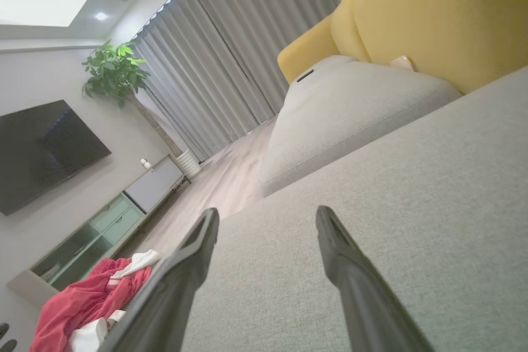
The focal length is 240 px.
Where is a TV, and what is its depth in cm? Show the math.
Pixel: (19, 152)
Edges: (4, 115), (48, 189)
Size in pixels = sqrt((48 - 4)**2 + (189 - 115)**2) = 86 px
Real size ~ 75.1 cm
Depth = focal length * real size / size in pixels = 240 * 75.1 / 86 = 209.6 cm
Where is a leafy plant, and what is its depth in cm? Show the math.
Pixel: (119, 76)
Edges: (88, 95), (133, 56)
Size in pixels = sqrt((133 - 88)**2 + (95 - 56)**2) = 60 px
Real size ~ 76.1 cm
Depth = focal length * real size / size in pixels = 240 * 76.1 / 60 = 304.4 cm
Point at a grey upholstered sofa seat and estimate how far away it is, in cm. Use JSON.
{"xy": [451, 196], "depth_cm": 22.5}
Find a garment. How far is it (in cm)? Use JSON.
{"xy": [90, 298], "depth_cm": 45.6}
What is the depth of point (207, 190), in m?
2.497
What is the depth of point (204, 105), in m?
3.928
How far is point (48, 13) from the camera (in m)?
2.391
